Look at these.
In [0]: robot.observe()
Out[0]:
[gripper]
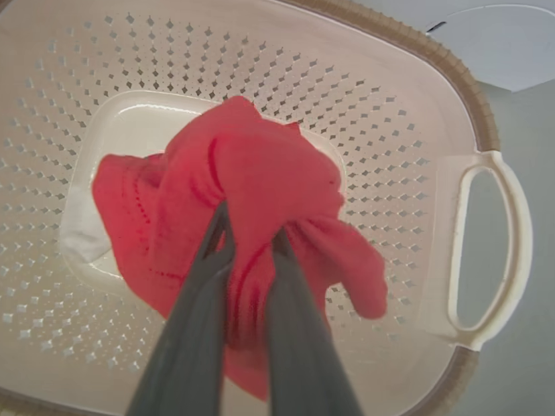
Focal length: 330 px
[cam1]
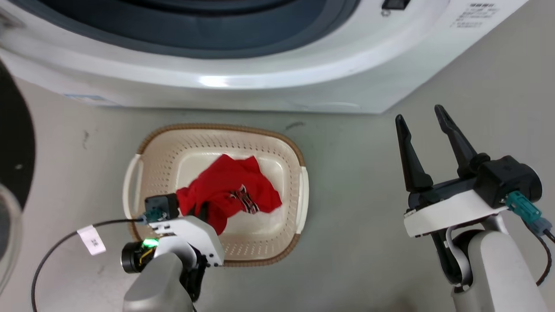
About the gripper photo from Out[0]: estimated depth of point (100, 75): 24 centimeters
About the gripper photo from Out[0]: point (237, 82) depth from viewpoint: 27 centimeters
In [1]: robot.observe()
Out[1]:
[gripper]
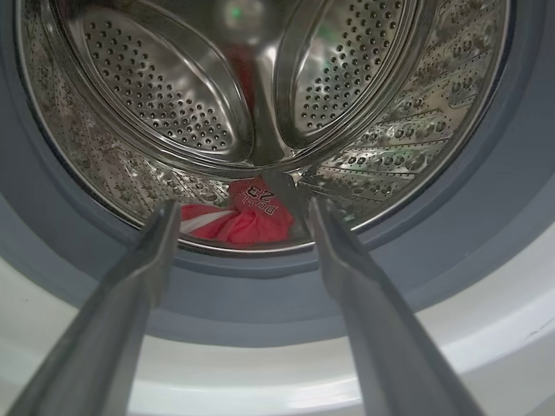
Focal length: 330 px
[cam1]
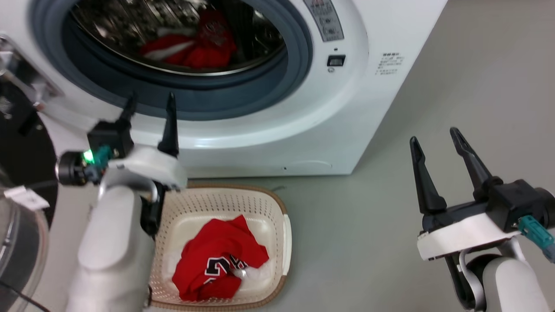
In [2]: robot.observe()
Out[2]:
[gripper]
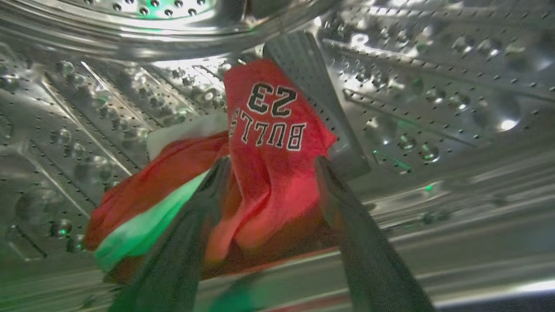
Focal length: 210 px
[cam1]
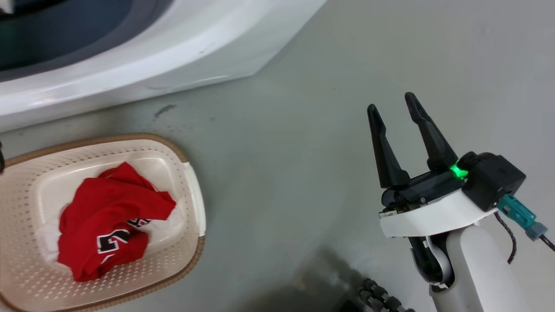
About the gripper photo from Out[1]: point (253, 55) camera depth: 48 centimeters
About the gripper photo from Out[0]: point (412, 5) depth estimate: 26 centimeters
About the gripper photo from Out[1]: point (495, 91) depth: 22 centimeters
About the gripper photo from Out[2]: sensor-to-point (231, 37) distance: 28 centimeters
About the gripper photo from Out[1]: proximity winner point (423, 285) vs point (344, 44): Point (423, 285)
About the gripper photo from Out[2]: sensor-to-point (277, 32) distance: 28 centimeters
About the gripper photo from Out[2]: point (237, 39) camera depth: 28 centimeters
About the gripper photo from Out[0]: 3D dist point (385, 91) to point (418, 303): 15 centimeters
